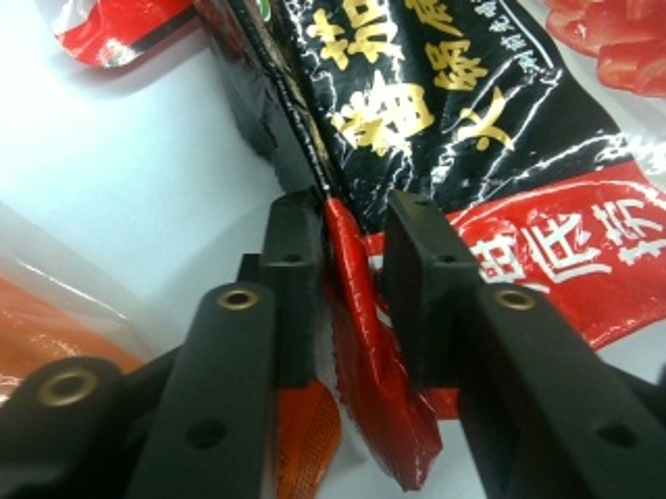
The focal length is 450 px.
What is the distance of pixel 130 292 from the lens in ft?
0.32

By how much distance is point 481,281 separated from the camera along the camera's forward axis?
0.08 meters

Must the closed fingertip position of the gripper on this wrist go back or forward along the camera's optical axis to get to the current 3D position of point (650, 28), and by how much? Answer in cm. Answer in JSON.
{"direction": "forward", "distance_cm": 2.2}

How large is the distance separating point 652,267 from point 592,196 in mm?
21

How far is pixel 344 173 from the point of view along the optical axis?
0.10 m

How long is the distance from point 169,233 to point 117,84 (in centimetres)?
4.5

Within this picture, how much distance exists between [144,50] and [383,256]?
84mm

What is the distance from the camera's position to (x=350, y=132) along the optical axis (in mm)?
103

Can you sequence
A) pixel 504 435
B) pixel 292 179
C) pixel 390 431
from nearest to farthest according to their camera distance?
pixel 504 435 < pixel 390 431 < pixel 292 179

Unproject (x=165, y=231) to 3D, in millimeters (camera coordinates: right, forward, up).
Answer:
(-40, 106, 4)

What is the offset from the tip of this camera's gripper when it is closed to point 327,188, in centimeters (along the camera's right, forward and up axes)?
(-0.3, -1.1, 0.9)

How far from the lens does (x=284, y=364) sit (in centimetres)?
7.4

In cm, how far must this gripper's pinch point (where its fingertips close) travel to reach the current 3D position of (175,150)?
4.7

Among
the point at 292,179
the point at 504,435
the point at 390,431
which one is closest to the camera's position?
the point at 504,435

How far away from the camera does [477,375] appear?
0.07 metres

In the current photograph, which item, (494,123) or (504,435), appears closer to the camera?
(504,435)

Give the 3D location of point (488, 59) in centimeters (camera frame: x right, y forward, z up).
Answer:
(3.8, 11.1, 4.6)

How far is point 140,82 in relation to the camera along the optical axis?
119mm

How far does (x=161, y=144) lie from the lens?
0.11 meters

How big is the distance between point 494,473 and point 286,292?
40 mm

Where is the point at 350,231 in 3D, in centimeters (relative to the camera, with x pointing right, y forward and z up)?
(0.4, 9.4, 0.4)

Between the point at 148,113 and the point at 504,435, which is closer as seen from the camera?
the point at 504,435

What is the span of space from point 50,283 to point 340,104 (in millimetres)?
74

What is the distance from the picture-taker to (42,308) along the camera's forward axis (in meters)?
0.09

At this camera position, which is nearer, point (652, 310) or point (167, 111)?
point (652, 310)

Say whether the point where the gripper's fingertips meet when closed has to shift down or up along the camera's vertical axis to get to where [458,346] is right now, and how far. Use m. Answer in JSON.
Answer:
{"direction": "down", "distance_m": 0.021}

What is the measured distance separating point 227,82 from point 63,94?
0.04 m
